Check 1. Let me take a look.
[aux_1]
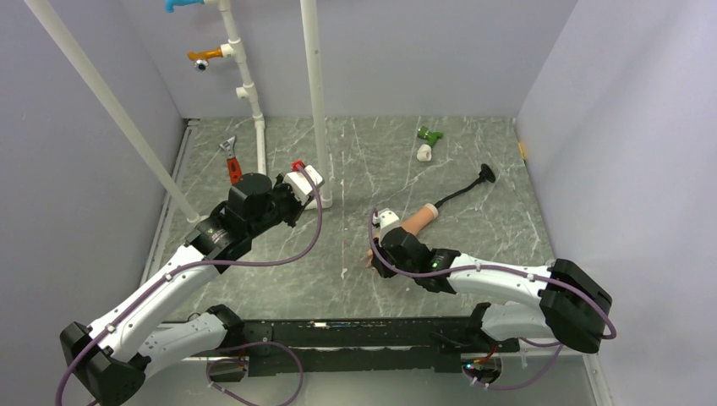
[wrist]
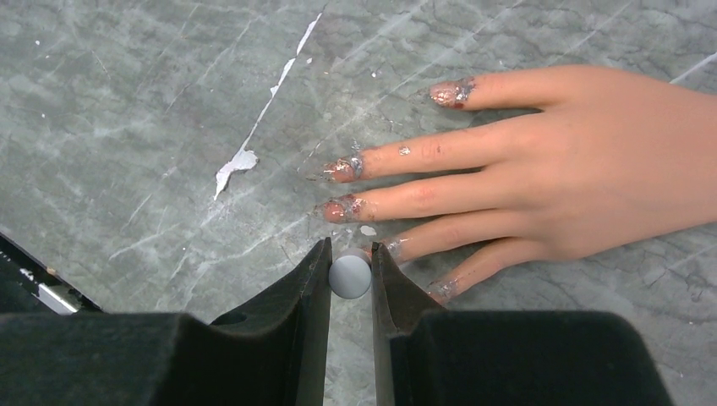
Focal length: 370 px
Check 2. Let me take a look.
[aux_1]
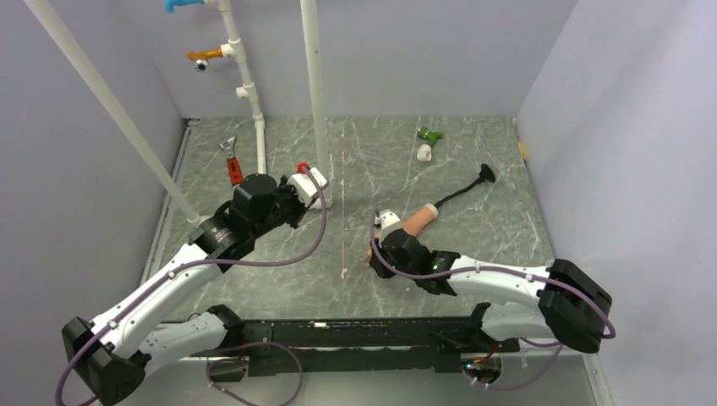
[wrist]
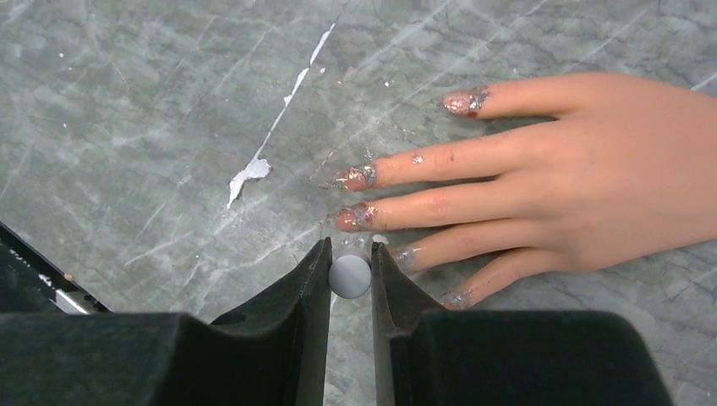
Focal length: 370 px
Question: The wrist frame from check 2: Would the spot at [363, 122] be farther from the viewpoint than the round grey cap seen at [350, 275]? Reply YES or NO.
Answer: YES

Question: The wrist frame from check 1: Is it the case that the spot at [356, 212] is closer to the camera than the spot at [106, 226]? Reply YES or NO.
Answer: YES

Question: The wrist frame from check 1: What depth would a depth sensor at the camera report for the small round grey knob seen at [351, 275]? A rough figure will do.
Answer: The small round grey knob seen at [351, 275] sits about 138 millimetres away.

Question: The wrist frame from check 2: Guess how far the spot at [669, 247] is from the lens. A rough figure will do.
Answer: The depth is 151 millimetres.

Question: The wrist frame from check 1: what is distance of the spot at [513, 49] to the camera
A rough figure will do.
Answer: I'd say 181 millimetres.

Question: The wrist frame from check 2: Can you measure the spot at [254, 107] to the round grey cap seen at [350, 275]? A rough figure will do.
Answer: Straight line: 123 millimetres.

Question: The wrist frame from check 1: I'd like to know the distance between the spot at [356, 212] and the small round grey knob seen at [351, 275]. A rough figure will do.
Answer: Best guess: 46 millimetres.

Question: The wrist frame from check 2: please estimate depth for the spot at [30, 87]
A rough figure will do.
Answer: It's roughly 237 millimetres from the lens.

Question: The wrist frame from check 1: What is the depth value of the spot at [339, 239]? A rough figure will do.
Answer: The spot at [339, 239] sits about 200 millimetres away.

